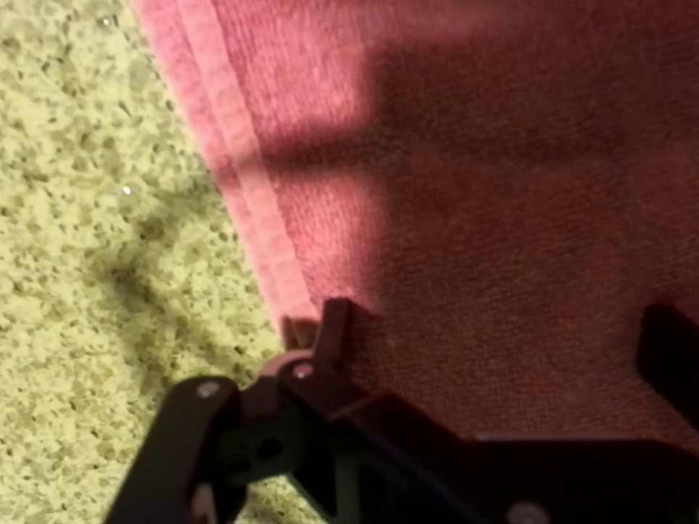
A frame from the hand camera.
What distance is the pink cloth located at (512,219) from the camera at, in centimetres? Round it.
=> 14cm.
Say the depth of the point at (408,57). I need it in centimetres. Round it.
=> 14cm.
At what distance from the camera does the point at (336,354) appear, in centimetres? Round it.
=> 13cm.
